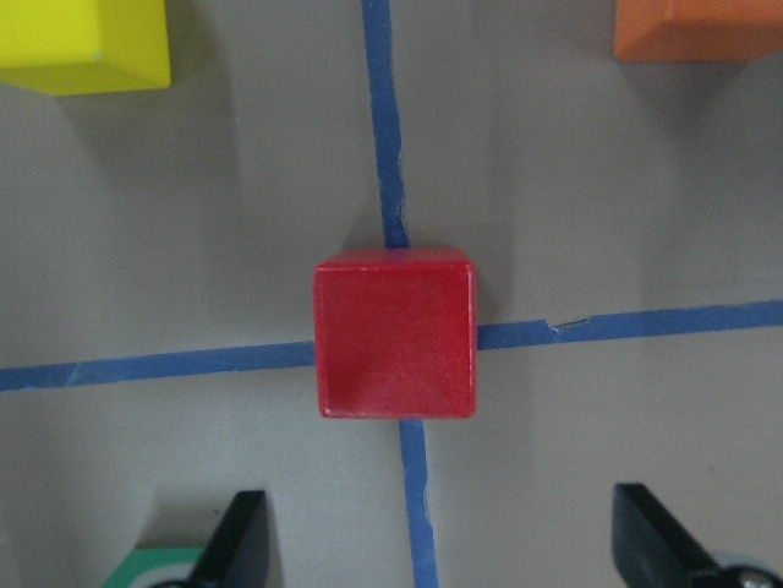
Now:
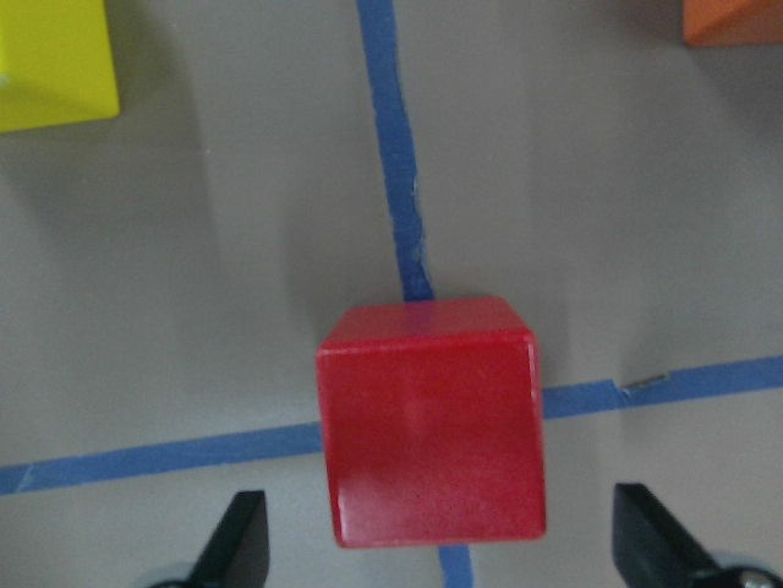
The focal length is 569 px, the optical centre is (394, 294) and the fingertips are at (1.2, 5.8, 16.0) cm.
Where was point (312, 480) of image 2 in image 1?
[304, 388]
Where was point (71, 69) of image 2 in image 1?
[140, 49]
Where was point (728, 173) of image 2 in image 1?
[644, 162]
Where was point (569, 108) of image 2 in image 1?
[523, 104]
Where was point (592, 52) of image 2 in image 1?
[543, 61]
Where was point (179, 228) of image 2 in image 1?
[211, 179]
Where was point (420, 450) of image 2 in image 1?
[385, 346]
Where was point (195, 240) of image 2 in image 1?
[223, 190]
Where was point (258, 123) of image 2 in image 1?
[279, 100]
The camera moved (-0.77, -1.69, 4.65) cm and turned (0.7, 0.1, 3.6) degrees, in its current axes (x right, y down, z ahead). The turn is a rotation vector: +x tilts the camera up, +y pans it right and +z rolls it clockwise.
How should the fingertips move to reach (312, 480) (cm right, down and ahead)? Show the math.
Match in image 1: (304, 388)
Lens distortion: small
Corrected for the turn = (304, 388) rotated by (-0.7, -0.1, -3.6) degrees = (309, 401)
Parallax in y = 401 - 480 = -79 px
Pixels from centre = 401 - 294 = 107 px
Depth = (focal length * move down - pixels from centre * move ahead) / parallax = (569 * (-1.69) - 107 * 4.65) / (-79) = (-961.61 - 497.55) / (-79) = -1459.16 / (-79) = 18.5 cm
Right of the camera = (x - centre x) * depth / focal length = (312 - 394) * 18.5 / 569 = -2.7 cm
Down from the camera = (y - centre y) * depth / focal length = (480 - 294) * 18.5 / 569 = 6.0 cm
Offset = (right, down, depth) - fingertips = (-2.7, 6.0, 18.5) - (1.2, 5.8, 16.0) = (-3.9, 0.2, 2.5) cm
Between the fingers? no
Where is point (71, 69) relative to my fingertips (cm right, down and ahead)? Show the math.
Match in image 1: (140, 49)
Lens distortion: small
Corrected for the turn = (140, 49) rotated by (-0.7, -0.1, -3.6) degrees = (125, 73)
Parallax in x = 125 - 71 = 54 px
Pixels from centre = 125 - 394 = -269 px
Depth = (focal length * move right - pixels from centre * move ahead) / parallax = (569 * (-0.77) - (-269) * 4.65) / 54 = (-438.13 - (-1250.85)) / 54 = 812.72 / 54 = 15.1 cm
Right of the camera = (x - centre x) * depth / focal length = (71 - 394) * 15.1 / 569 = -8.6 cm
Down from the camera = (y - centre y) * depth / focal length = (69 - 294) * 15.1 / 569 = -6.0 cm
Offset = (right, down, depth) - fingertips = (-8.6, -6.0, 15.1) - (1.2, 5.8, 16.0) = (-9.8, -11.8, -0.9) cm
Between the fingers? no
